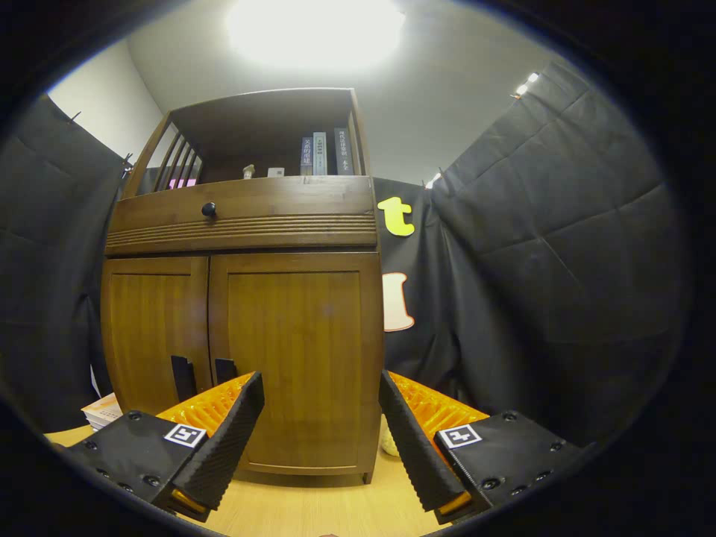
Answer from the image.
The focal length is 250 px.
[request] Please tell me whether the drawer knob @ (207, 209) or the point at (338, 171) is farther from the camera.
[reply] Farther: the point at (338, 171)
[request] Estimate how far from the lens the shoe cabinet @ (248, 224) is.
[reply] Close to 351 millimeters.
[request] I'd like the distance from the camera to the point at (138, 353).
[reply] About 272 millimeters from the camera.
